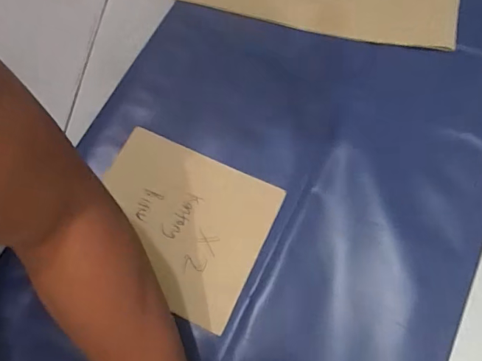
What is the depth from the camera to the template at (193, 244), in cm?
46.3
